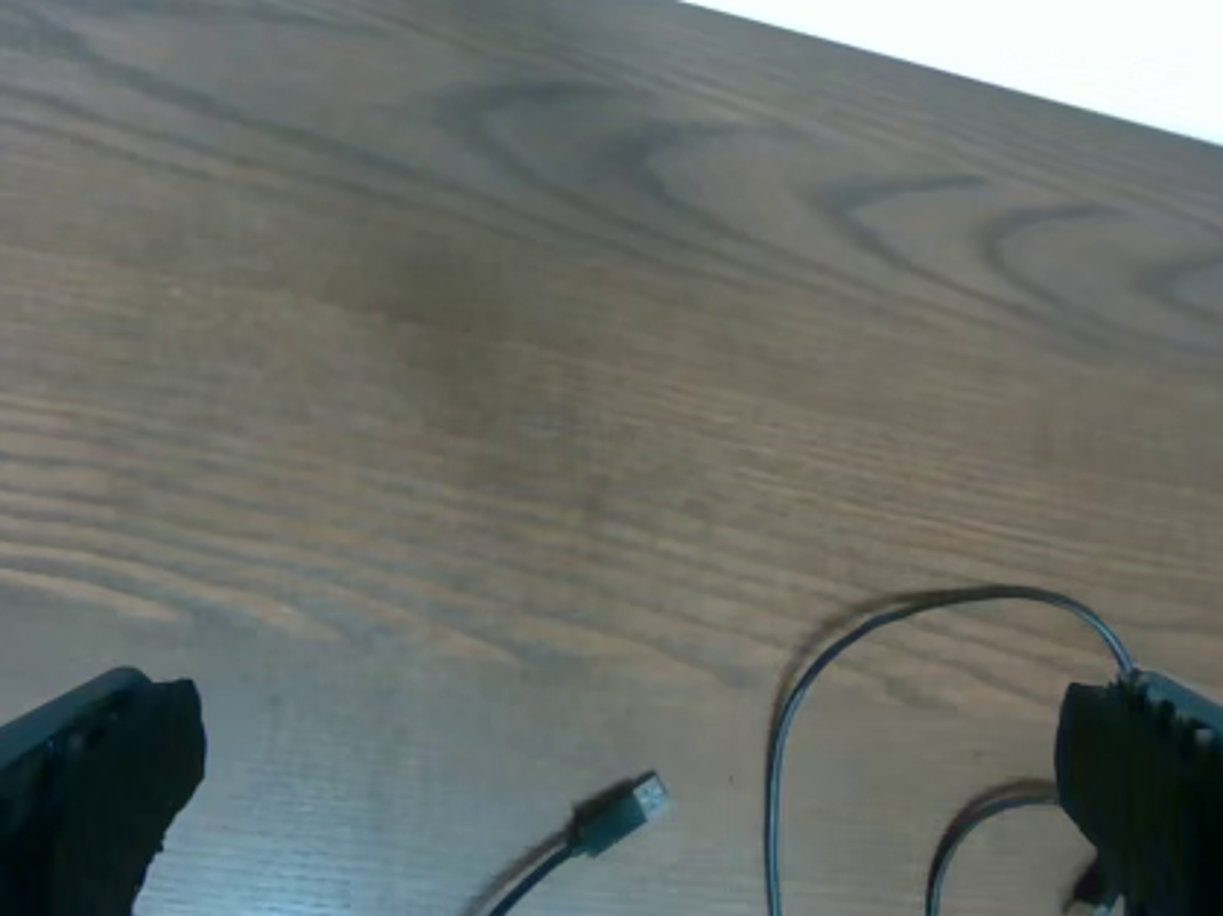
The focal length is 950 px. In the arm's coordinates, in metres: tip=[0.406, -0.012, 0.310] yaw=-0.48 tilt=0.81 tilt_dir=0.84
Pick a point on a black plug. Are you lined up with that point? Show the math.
Black plug: pixel (631, 806)
Spot straight below the gripper: (435, 709)
Error right in the image: about 0.082 m
Error up in the image: about -0.038 m
Image right, in the arm's axes = (cos(yaw), sin(yaw)) = (cos(-0.48), sin(-0.48)) = (0.887, -0.462)
Image up, in the arm's axes = (-sin(yaw), cos(yaw)) = (0.462, 0.887)
Move = error right * image right + error up * image up = 0.082 * (0.887, -0.462) + (-0.038) * (0.462, 0.887) = (0.055, -0.072) m
New position = tip + move = (0.406, -0.012) + (0.055, -0.072) = (0.461, -0.084) m
Distance to move = sqrt(0.055^2 + (-0.072)^2) = 0.091 m
Lined up (within 0.02 m)? 0.091 >= 0.02, so no
